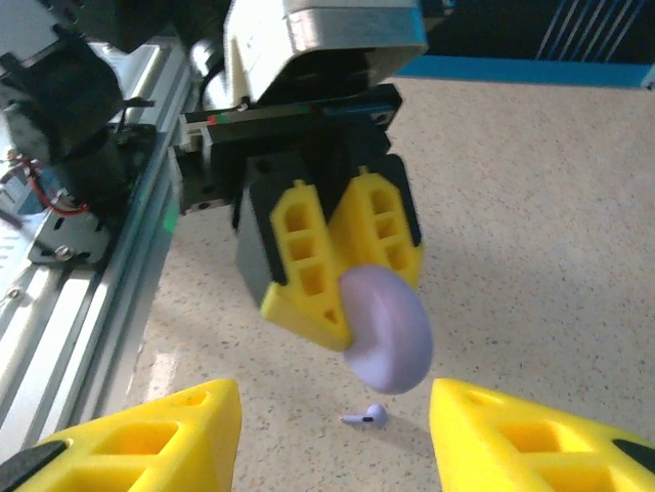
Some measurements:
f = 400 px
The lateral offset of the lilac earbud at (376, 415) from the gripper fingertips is 3.2 centimetres right.
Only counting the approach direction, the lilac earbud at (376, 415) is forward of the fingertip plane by 14.0 centimetres.
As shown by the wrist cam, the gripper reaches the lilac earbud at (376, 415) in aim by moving down.
